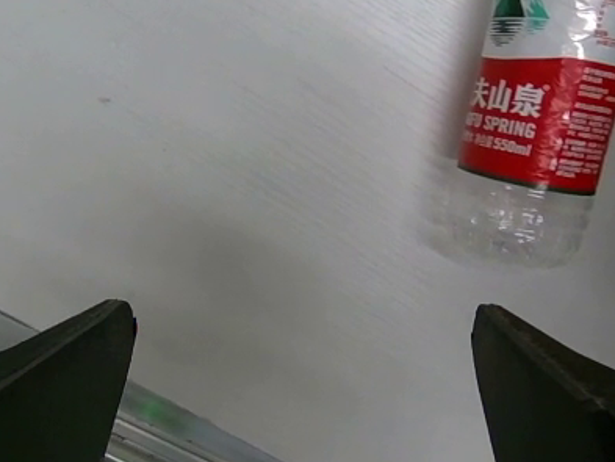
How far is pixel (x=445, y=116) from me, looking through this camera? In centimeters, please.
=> 30.8
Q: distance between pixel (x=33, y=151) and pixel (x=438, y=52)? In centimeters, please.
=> 21.2
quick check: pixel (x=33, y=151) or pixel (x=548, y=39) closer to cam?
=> pixel (x=548, y=39)
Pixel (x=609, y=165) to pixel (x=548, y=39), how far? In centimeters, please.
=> 9.9
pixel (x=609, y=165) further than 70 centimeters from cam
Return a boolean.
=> false
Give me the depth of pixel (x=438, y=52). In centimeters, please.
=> 30.1
